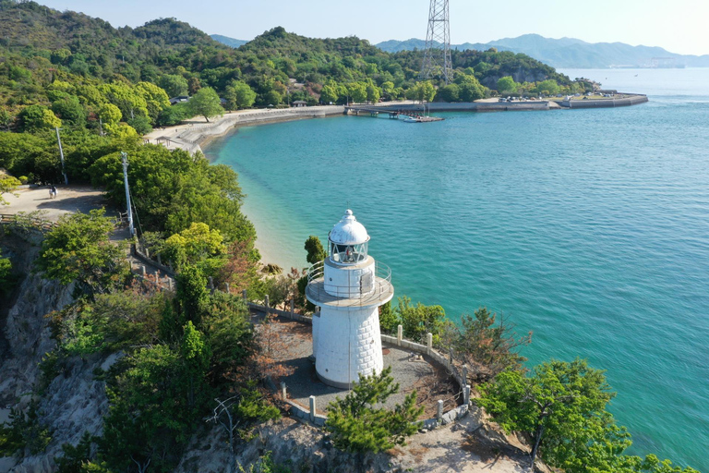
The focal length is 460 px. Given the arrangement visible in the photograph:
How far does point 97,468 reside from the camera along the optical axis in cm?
1412

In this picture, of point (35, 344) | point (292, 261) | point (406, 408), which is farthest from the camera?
point (292, 261)

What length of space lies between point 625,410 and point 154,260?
25.6m

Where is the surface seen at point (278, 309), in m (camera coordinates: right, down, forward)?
(-3.49, 3.36, 20.89)

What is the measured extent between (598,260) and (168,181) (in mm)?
32972

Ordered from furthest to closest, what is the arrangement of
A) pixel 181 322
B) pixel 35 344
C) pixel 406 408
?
pixel 35 344 > pixel 181 322 > pixel 406 408

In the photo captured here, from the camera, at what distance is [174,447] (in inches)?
606

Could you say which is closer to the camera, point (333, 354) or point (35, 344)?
point (333, 354)

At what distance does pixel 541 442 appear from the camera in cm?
1403

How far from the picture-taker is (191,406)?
1508cm

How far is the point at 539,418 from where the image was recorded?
13539 millimetres

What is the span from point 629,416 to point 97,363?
2378 centimetres

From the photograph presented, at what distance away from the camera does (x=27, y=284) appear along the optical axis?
29.0 m

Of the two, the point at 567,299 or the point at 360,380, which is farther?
the point at 567,299

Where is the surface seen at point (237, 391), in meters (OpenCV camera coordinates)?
(-3.84, 5.09, 15.02)

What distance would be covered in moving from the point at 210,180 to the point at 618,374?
3297 centimetres

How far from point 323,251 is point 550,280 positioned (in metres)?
18.3

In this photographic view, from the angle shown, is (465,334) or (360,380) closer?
(360,380)

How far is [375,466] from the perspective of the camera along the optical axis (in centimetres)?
1302

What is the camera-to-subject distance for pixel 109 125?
6356cm

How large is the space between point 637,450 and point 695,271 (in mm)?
20689

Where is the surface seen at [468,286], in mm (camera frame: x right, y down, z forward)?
(7832, 3456, 31344)

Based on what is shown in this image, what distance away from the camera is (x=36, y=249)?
98.0ft
